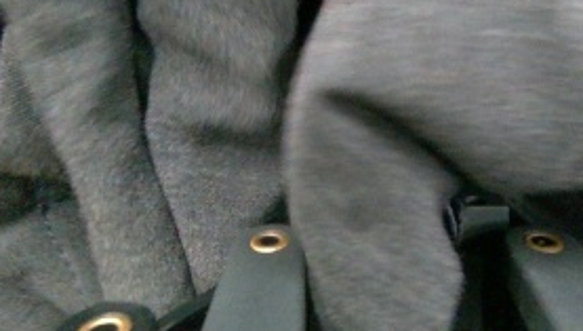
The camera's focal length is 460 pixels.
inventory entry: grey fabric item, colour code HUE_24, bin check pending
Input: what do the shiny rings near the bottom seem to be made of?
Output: brass or a similar gold-coloured metal
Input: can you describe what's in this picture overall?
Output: it's a close-up of soft grey fabric bunched into thick folds that fill most of the view. along the bottom there are some dark pieces with brass-coloured rings in them, probably parts of the gripper. the picture is a bit blurry.
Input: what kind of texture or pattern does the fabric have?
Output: a soft, heathered grey with fine flecks
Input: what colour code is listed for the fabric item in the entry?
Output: the colour code listed is HUE_24.
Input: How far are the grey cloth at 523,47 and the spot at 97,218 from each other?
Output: Roughly 0.09 m.
